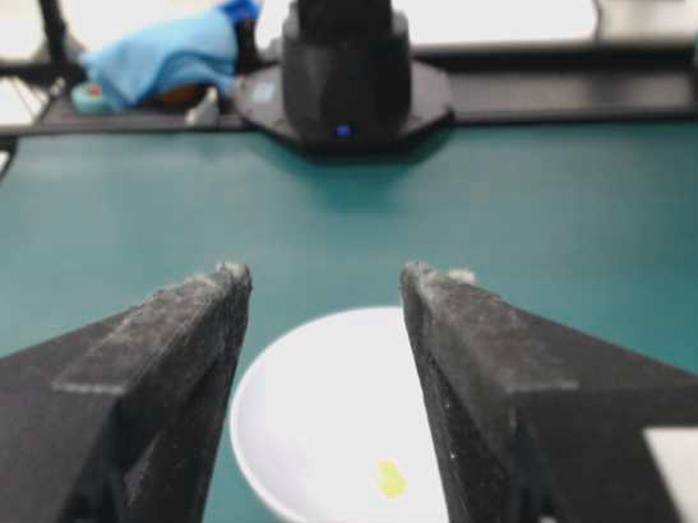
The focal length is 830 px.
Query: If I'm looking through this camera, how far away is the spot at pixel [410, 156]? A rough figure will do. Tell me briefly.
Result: Estimated at 28 inches.
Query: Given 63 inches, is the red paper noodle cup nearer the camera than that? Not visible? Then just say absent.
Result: absent
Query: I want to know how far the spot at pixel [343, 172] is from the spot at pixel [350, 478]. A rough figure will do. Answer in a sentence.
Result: My estimate is 13 inches.
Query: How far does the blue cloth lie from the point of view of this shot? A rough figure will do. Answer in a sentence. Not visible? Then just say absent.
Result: The camera is 30 inches from the blue cloth.
